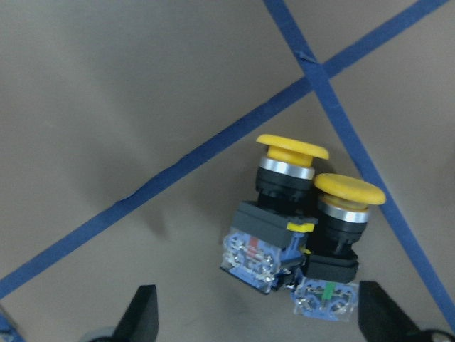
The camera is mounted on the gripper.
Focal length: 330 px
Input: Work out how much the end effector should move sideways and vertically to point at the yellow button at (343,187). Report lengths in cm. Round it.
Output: 5 right, 5 up
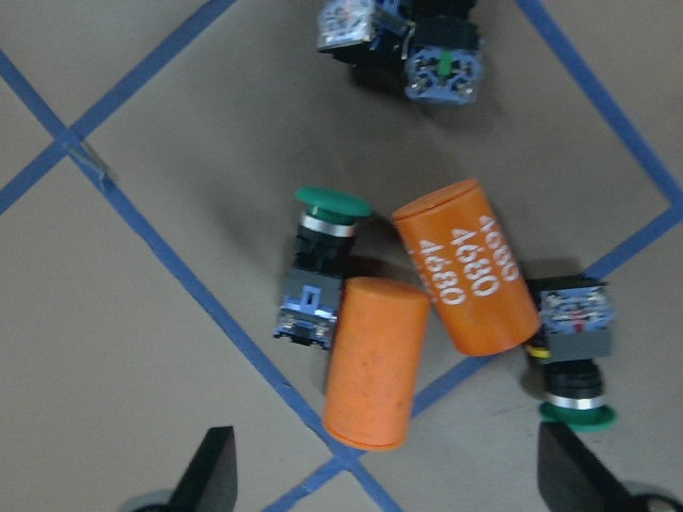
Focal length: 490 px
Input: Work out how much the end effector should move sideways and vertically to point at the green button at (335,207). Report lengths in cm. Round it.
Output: 2 left, 7 up
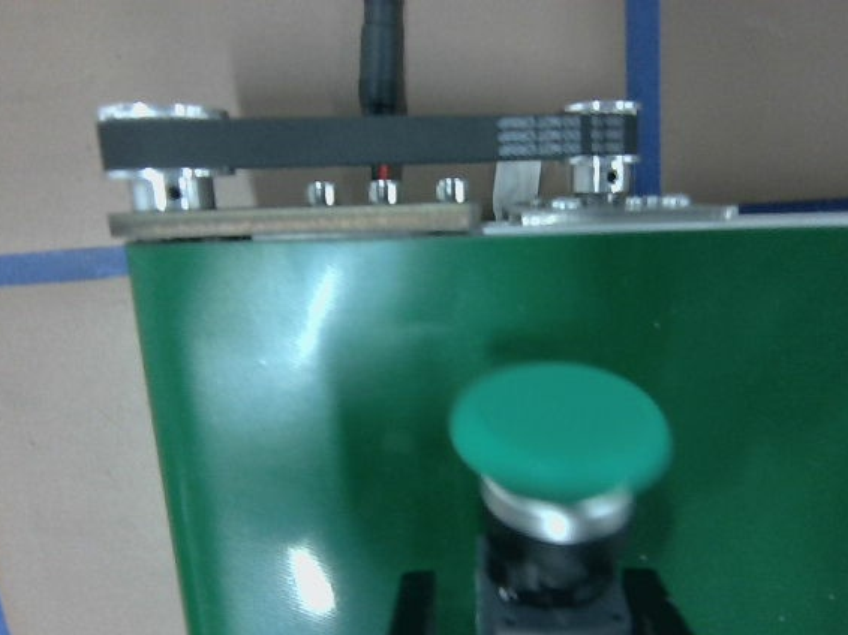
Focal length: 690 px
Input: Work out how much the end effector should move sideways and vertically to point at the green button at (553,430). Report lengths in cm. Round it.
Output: 0 right, 5 up
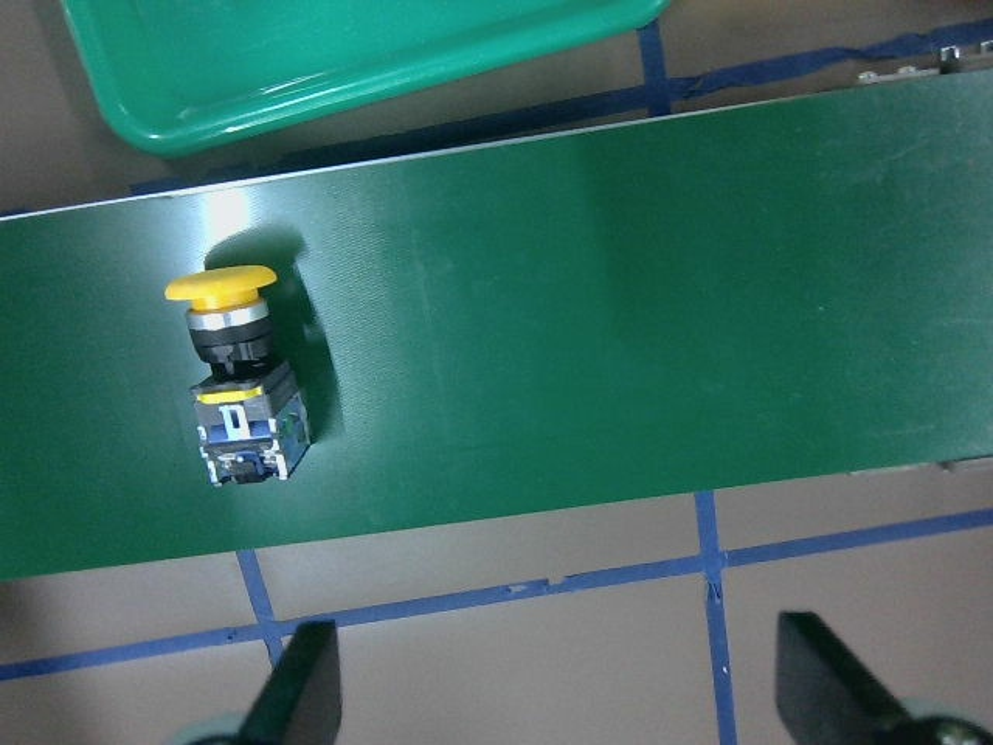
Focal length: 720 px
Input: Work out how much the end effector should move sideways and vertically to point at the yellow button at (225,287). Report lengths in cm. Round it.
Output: 11 left, 8 up
